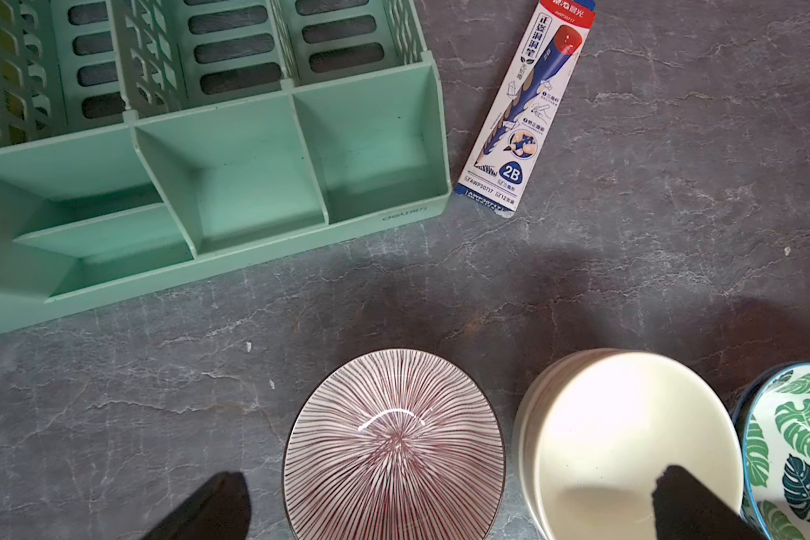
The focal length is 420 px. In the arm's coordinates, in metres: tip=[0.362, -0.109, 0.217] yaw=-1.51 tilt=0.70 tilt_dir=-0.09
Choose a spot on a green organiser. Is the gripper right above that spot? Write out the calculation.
Green organiser: at (196, 120)
Going straight down, the gripper lands at: (414, 400)
Offset right in the image ≈ -0.121 m
Offset up in the image ≈ 0.141 m
Image right, in the arm's axes = (cos(yaw), sin(yaw)) = (cos(-1.51), sin(-1.51)) = (0.061, -0.998)
Image up, in the arm's axes = (-sin(yaw), cos(yaw)) = (0.998, 0.061)
Move = offset right · image right + offset up · image up = -0.121 · (0.061, -0.998) + 0.141 · (0.998, 0.061) = (0.133, 0.129) m
Goal = tip + move = (0.362, -0.109) + (0.133, 0.129) = (0.495, 0.020) m
Distance to move = √(0.133² + 0.129²) = 0.185 m
Lined up (within 0.02 m)? 0.185 ≥ 0.02, so no
